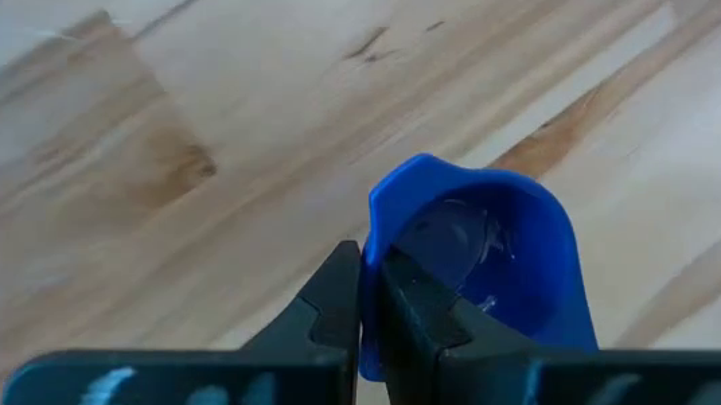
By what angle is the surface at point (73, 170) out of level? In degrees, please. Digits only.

0

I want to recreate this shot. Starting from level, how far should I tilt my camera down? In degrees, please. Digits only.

63

